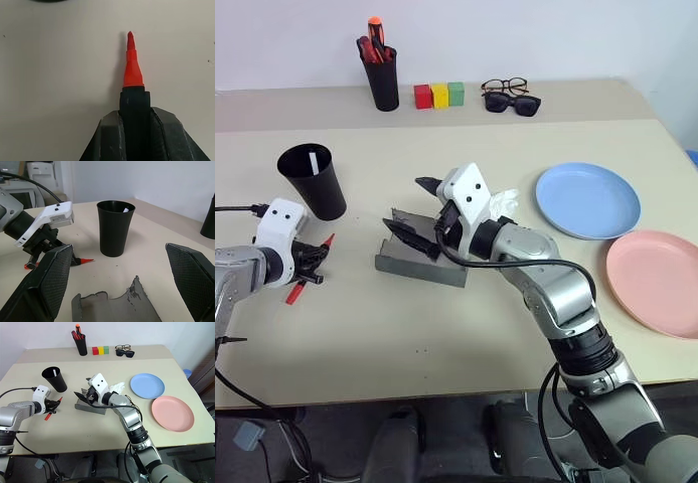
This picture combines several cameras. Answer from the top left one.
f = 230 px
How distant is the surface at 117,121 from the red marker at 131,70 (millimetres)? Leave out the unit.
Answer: 29
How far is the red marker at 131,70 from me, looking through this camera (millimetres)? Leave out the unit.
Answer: 102
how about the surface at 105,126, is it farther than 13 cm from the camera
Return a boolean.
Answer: false
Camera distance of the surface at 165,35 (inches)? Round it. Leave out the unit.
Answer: 4
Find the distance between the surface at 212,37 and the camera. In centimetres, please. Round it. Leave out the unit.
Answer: 11
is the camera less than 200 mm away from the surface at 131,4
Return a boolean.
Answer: true
